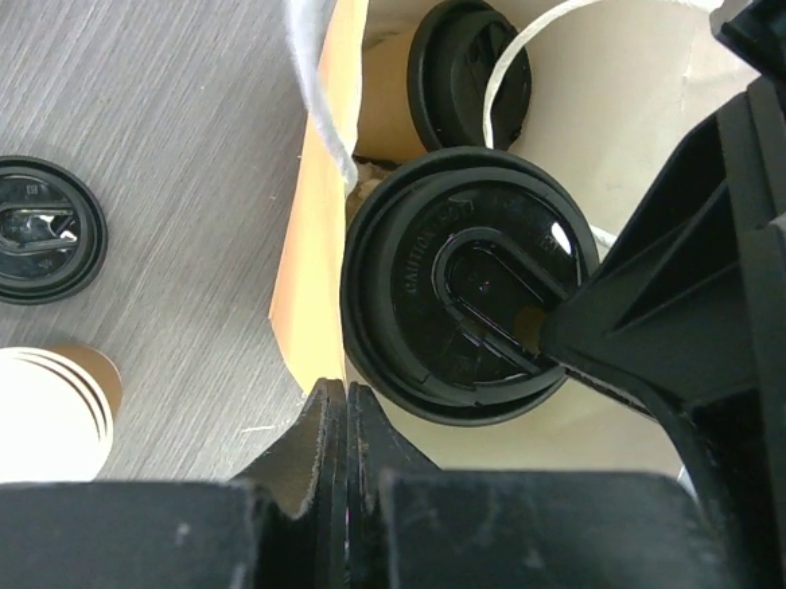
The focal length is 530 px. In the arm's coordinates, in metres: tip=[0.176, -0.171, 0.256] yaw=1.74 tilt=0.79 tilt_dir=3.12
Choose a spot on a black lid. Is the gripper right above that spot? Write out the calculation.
Black lid: pixel (19, 225)
Spot straight below the gripper: (284, 316)
Error right in the picture ≈ -0.155 m
Error up in the picture ≈ 0.060 m
Picture right, in the arm's axes = (cos(yaw), sin(yaw)) = (cos(1.74), sin(1.74)) = (-0.168, 0.986)
Picture up, in the arm's axes = (-sin(yaw), cos(yaw)) = (-0.986, -0.168)
Move = error right · picture right + error up · picture up = -0.155 · (-0.168, 0.986) + 0.060 · (-0.986, -0.168) = (-0.033, -0.163) m
Goal = tip + move = (0.176, -0.171) + (-0.033, -0.163) = (0.143, -0.334) m
Length of the move = √((-0.033)² + (-0.163)²) = 0.166 m
Lined up (within 0.02 m)? 0.166 ≥ 0.02, so no
